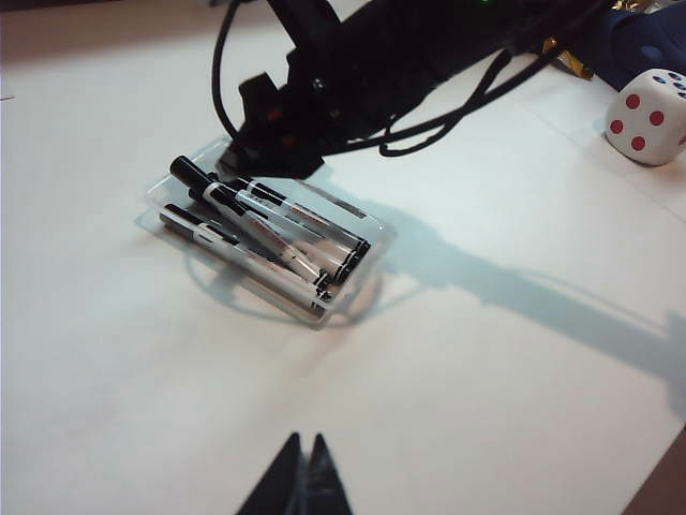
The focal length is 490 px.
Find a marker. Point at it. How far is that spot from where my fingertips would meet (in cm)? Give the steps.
Where the fingertips would meet: at (304, 454), depth ~ 9.5 cm
Marker: at (206, 233), depth ~ 35.6 cm
Forward = object depth - fingertip depth = 35.6 - 9.5 = 26.1 cm
Right of the fingertips ~ -9.7 cm
Down from the fingertips ~ -5.7 cm
Distance = sqrt(forward**2 + right**2 + down**2) = sqrt(26.1**2 + (-9.7)**2 + (-5.7)**2) = 28.4 cm
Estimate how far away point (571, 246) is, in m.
0.457
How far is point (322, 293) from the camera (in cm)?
34.9
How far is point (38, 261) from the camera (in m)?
0.331
